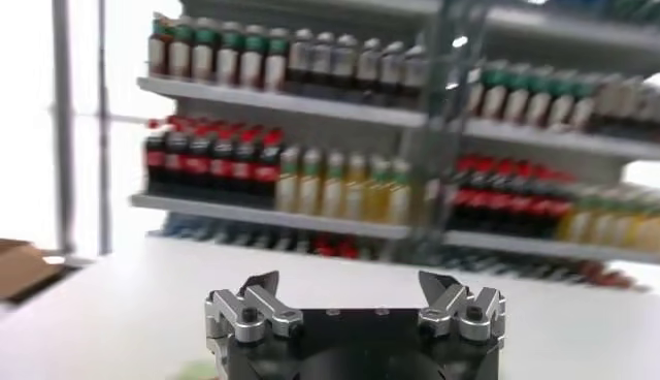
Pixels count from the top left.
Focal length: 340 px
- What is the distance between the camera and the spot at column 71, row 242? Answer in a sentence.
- From the viewpoint of this photo, the spot at column 71, row 242 is 186.8 cm away.
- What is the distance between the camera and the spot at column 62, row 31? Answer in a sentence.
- From the viewpoint of this photo, the spot at column 62, row 31 is 162.4 cm away.
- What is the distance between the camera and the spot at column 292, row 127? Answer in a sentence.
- From the viewpoint of this photo, the spot at column 292, row 127 is 138.0 cm away.
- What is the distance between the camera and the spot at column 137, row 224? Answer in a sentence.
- From the viewpoint of this photo, the spot at column 137, row 224 is 175.3 cm away.
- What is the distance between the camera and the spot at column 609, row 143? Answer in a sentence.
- From the viewpoint of this photo, the spot at column 609, row 143 is 106.6 cm away.
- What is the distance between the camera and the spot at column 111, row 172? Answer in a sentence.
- From the viewpoint of this photo, the spot at column 111, row 172 is 172.0 cm away.
